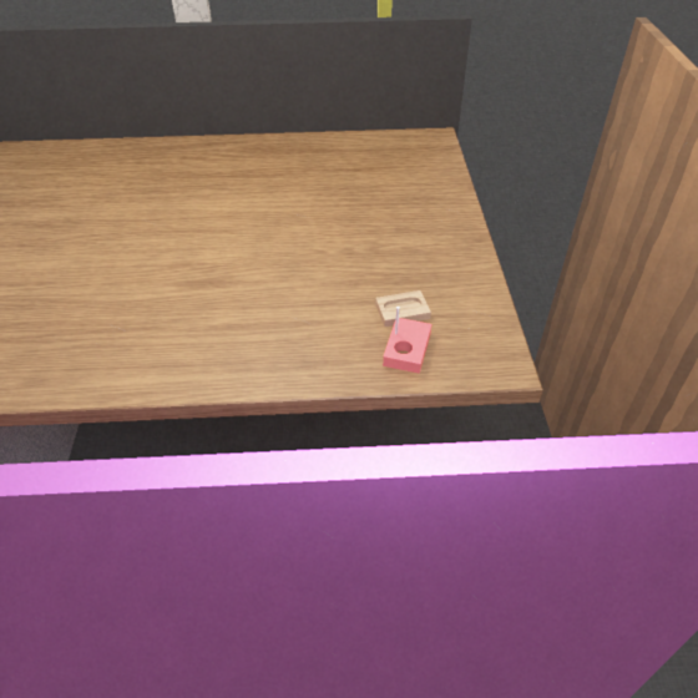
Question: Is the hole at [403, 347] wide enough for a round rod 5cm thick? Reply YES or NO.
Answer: NO.

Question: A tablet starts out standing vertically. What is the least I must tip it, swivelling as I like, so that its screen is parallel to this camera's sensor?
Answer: 46 deg.

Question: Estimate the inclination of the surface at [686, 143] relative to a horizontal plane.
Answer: 90 deg.

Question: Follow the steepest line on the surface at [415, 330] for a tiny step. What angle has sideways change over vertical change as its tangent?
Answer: 90 deg.

